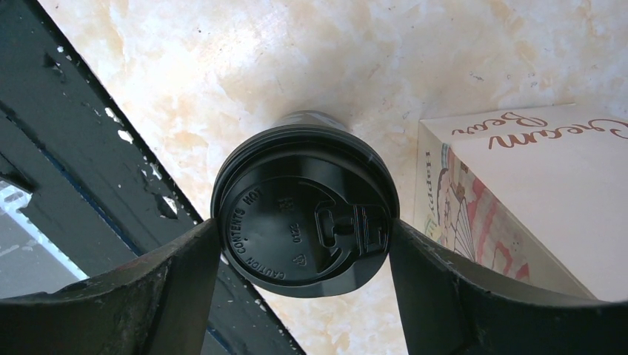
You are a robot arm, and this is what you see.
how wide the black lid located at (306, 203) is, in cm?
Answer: About 8.1 centimeters across.
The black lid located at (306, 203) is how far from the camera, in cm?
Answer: 13.3 centimeters, roughly.
